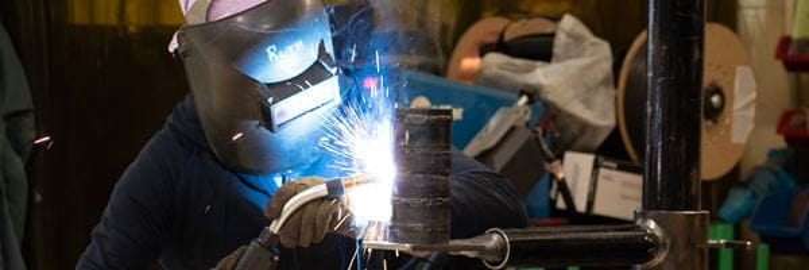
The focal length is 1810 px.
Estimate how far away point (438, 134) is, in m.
2.354
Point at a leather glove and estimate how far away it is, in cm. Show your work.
Pixel: (306, 215)
Edges: (267, 205), (349, 224)
Apparent span = sqrt((349 - 267)**2 + (224 - 205)**2) = 84 px
Real span ~ 12.0 cm
Distance = focal length * real span / apparent span = 1810 * 12.0 / 84 = 258.6 cm
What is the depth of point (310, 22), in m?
2.917
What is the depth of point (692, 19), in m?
2.531
